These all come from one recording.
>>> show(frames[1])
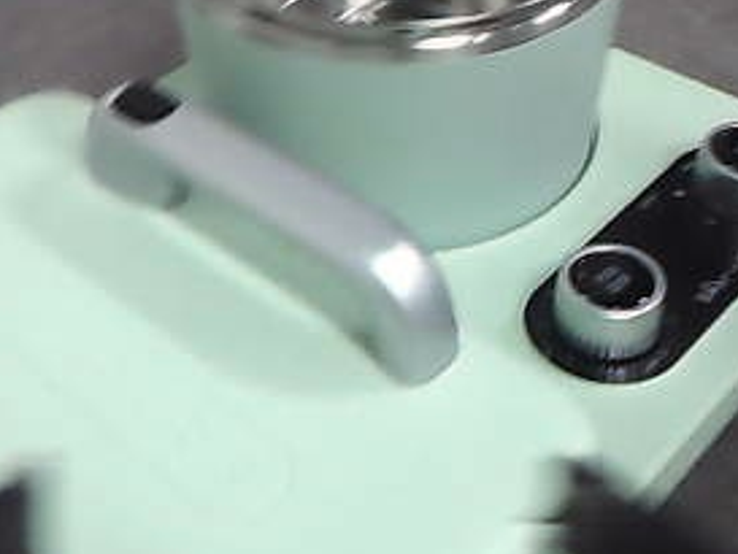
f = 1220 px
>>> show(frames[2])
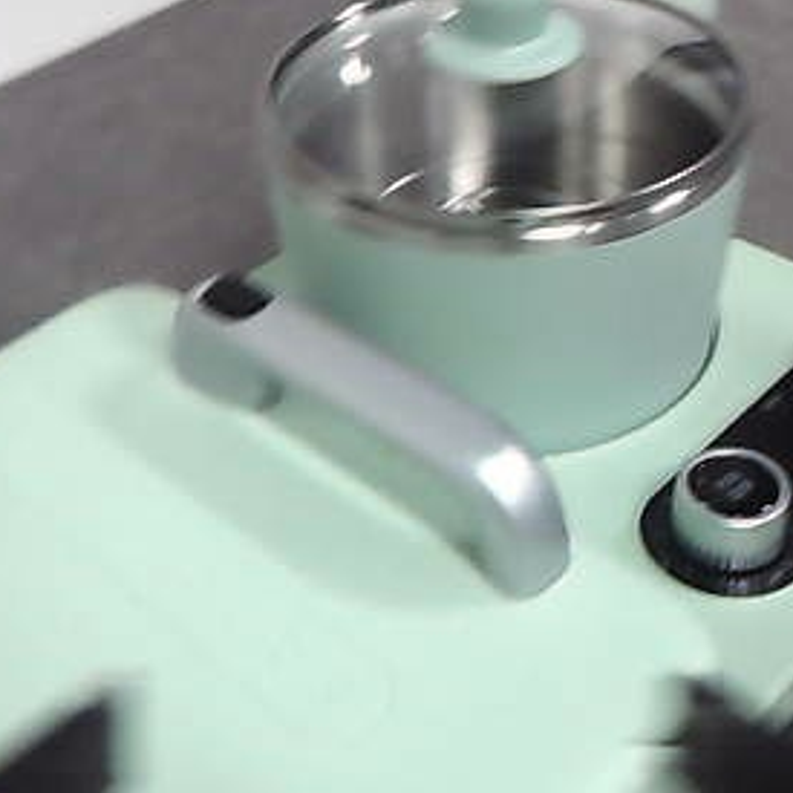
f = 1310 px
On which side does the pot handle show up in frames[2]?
left
